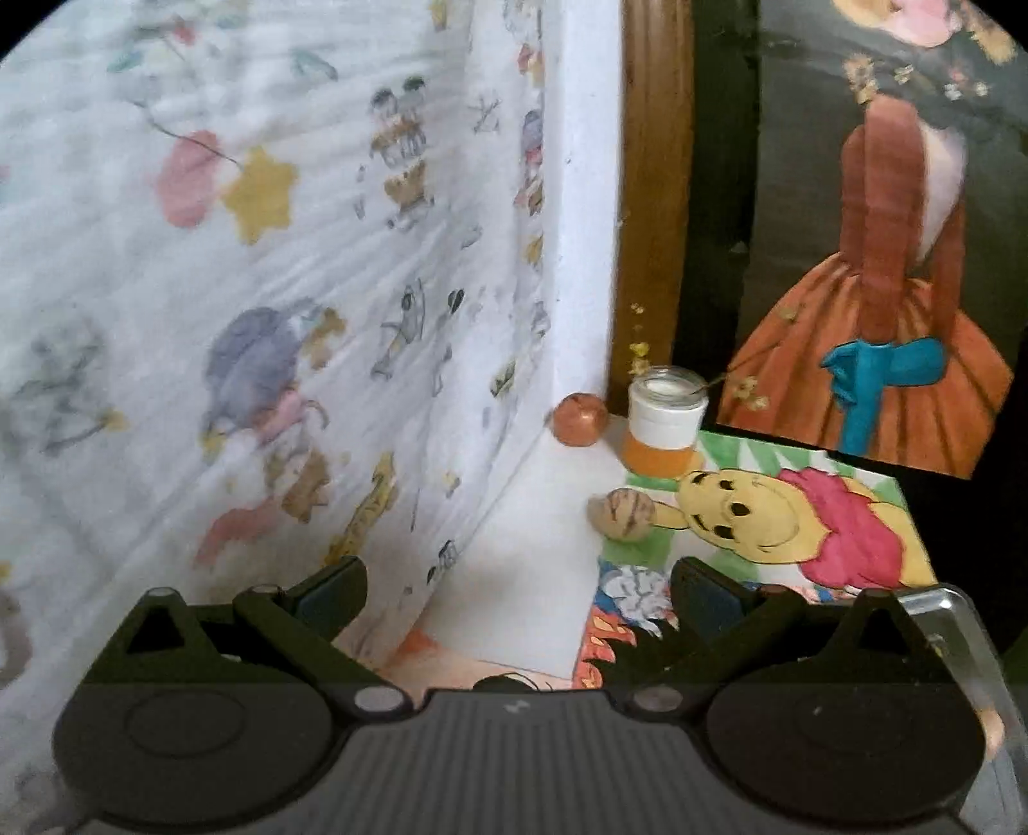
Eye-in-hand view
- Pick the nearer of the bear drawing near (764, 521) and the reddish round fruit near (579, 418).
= bear drawing
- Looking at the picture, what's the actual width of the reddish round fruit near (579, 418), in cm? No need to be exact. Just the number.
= 7
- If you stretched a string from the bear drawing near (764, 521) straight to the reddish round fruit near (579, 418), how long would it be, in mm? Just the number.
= 237
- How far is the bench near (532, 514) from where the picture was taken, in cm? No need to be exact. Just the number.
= 46
